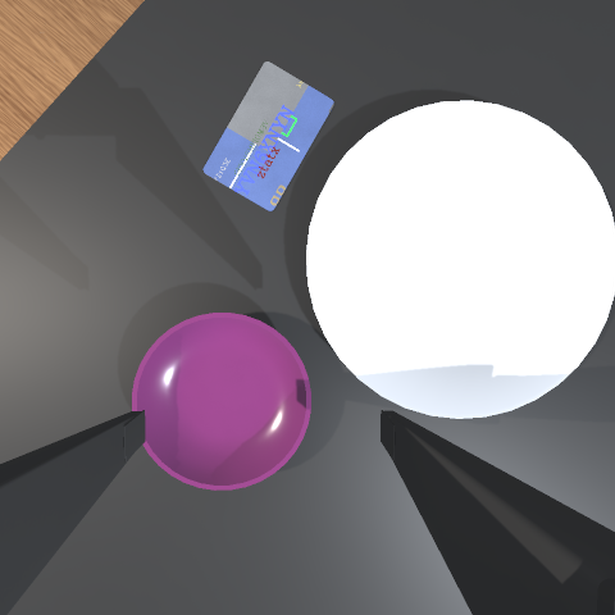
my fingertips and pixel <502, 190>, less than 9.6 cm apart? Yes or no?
No
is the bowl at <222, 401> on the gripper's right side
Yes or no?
No
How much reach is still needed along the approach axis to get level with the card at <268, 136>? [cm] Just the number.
7.6
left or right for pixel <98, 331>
left
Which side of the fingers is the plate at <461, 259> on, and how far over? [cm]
right 12.8
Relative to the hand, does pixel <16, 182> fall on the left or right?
left
